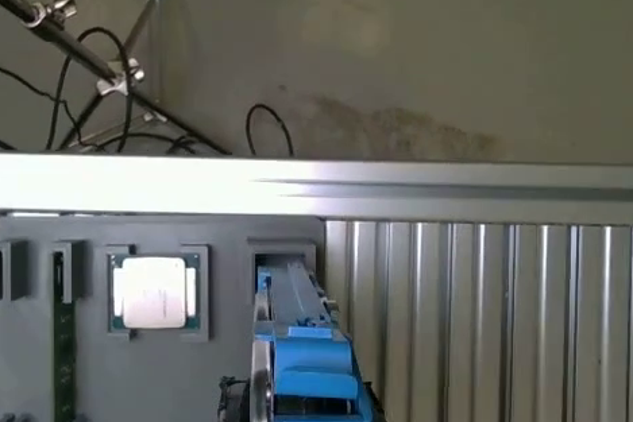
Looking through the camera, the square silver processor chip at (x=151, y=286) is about 315 millimetres away.
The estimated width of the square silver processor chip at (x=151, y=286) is 48 millimetres.
